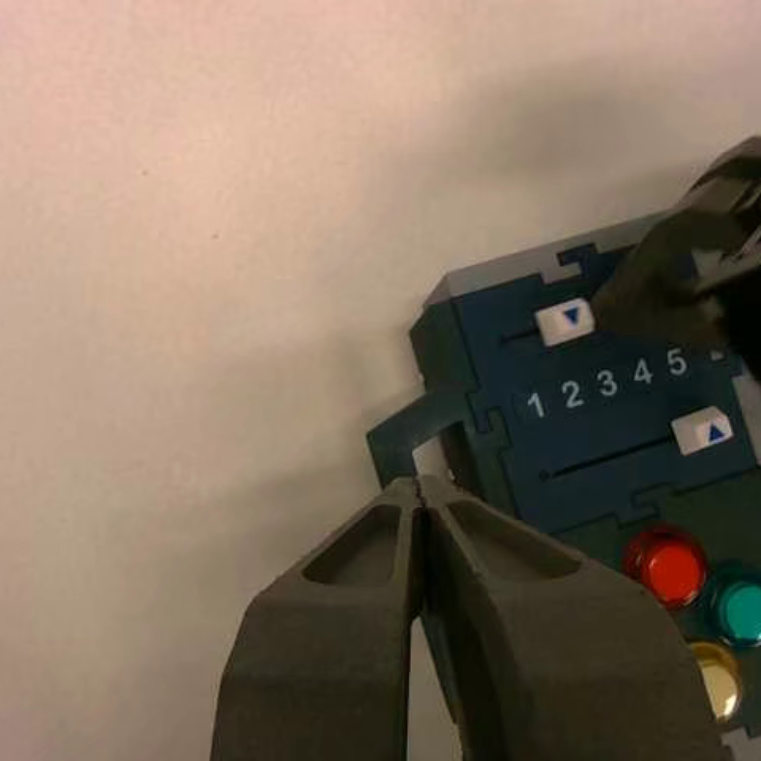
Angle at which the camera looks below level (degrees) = 85
